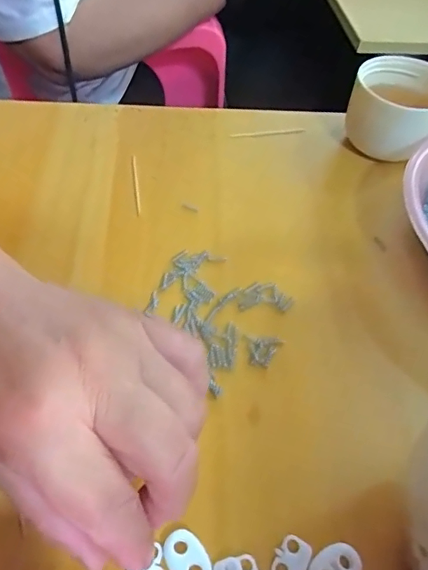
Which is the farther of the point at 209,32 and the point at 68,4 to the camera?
the point at 209,32

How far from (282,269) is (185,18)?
408 millimetres

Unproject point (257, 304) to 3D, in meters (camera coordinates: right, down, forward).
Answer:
(0.024, 0.011, 0.272)

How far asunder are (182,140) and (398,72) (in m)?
0.163

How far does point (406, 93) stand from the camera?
1.225 feet

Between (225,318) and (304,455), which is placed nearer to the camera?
(304,455)

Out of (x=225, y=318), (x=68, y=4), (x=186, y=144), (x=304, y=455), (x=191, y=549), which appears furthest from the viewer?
(x=68, y=4)

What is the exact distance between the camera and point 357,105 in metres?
0.350

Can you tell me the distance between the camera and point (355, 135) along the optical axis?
36.9 centimetres

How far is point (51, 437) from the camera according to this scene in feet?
0.467

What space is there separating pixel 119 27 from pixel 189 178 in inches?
12.32

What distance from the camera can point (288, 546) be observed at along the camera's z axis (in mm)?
198

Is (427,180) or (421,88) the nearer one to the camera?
(427,180)

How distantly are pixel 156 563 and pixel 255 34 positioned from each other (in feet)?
2.001

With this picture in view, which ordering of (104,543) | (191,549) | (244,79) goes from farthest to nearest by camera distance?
1. (244,79)
2. (191,549)
3. (104,543)

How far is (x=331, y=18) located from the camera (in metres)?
0.539

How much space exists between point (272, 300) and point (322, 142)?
0.532ft

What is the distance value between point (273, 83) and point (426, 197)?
455mm

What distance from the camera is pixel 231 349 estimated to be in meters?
0.250

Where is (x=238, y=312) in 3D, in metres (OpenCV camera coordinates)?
(0.013, 0.015, 0.268)

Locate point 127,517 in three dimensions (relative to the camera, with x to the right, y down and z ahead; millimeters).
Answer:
(-28, 76, 157)

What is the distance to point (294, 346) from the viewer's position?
0.861ft

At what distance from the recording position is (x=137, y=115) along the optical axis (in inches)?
14.92
